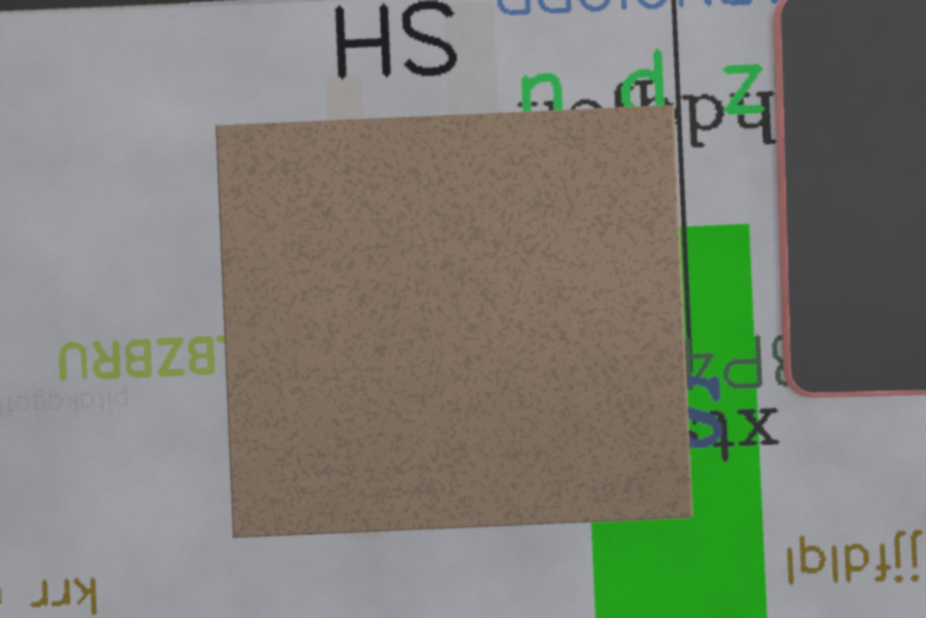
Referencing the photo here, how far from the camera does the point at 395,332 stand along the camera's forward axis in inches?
37.51

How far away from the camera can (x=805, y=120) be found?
3.270 ft

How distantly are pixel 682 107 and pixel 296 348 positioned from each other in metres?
0.18

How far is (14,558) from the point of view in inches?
39.44

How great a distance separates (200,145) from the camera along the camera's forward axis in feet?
3.30

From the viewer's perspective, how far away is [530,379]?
952 mm

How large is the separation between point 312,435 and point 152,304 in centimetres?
9.4

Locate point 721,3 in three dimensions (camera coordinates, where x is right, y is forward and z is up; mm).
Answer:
(98, 1006, 116)

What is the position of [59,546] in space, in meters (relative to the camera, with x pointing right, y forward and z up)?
(-0.153, 1.002, -0.090)

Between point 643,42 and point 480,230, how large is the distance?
0.357 ft

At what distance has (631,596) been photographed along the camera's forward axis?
1.00 m

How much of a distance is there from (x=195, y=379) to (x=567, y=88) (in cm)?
17.9

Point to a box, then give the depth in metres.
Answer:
(453,322), 0.953 metres

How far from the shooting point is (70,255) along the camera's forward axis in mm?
1004

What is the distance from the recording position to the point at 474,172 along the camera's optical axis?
95.4 centimetres
